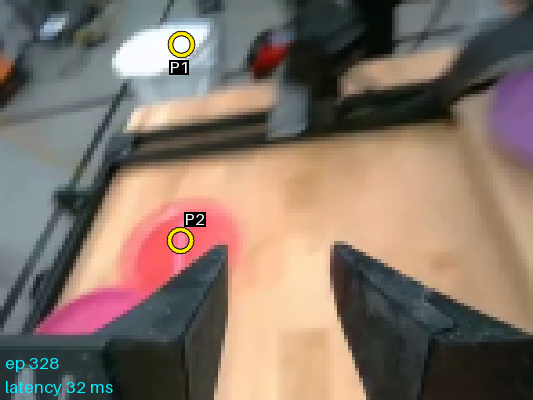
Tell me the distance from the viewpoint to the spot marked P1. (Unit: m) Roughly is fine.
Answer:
1.4 m
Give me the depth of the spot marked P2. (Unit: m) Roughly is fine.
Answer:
0.5 m
